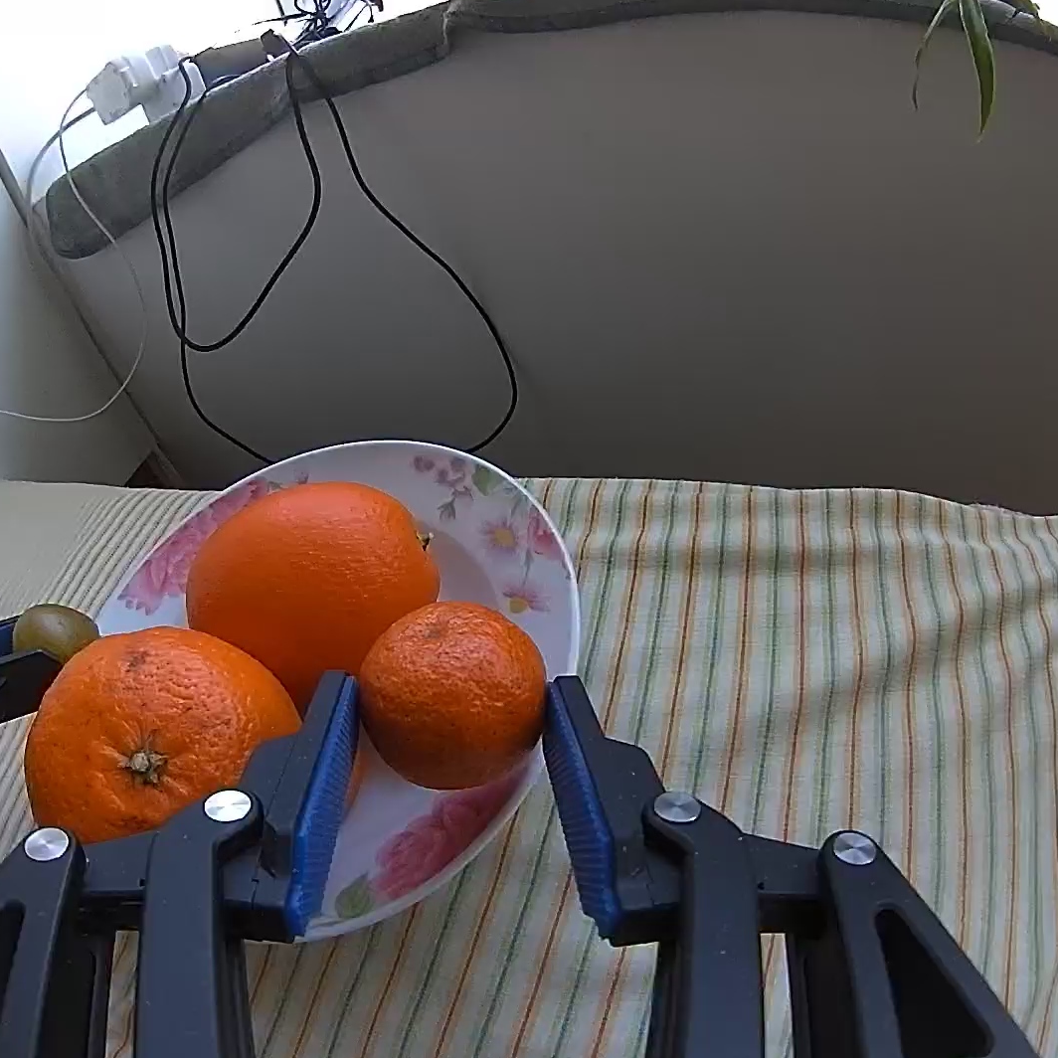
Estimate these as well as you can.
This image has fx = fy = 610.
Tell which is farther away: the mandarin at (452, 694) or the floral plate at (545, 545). The floral plate, it's more distant.
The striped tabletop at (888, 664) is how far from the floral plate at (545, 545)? Around 11.2 cm.
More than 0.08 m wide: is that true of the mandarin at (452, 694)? no
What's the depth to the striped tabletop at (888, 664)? 14.2 cm or so.
